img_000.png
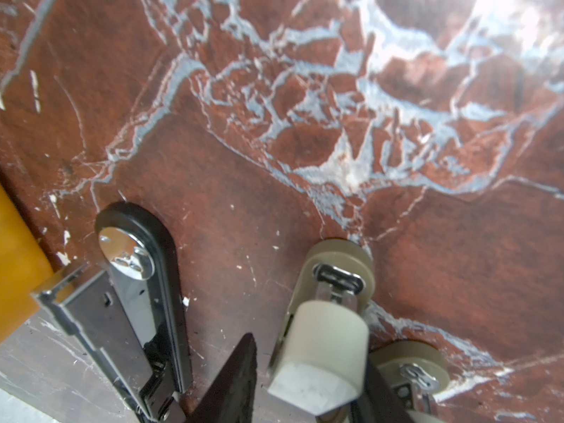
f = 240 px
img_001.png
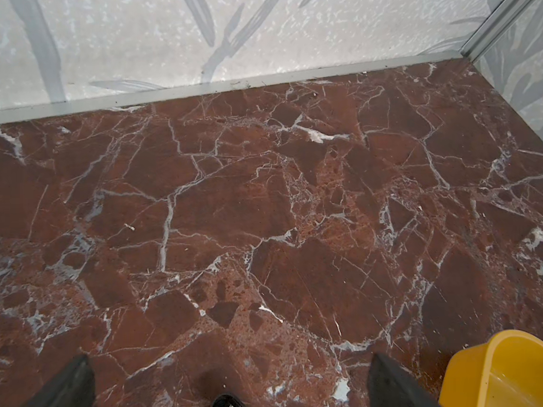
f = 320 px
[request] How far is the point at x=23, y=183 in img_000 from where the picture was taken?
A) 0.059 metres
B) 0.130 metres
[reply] B
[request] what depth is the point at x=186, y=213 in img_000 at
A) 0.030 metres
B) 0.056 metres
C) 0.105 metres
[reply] C
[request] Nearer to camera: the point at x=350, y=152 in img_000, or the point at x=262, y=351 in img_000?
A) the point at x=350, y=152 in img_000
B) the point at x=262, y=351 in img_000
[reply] A
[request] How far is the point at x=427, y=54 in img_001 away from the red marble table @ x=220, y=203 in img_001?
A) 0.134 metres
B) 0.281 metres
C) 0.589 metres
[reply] C
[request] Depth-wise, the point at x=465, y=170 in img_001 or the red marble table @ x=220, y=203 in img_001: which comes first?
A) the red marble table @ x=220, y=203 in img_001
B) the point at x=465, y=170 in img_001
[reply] A
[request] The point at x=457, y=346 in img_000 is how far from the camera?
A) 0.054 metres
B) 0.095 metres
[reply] B
